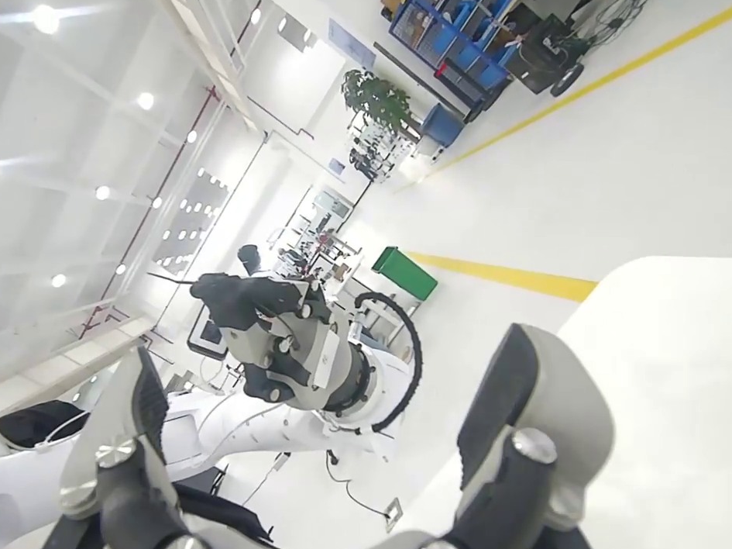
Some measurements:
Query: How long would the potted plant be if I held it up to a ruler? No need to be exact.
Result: 4 ft.
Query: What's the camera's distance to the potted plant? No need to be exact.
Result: 19 ft.
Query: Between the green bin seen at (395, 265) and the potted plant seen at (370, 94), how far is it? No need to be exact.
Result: 15 ft.
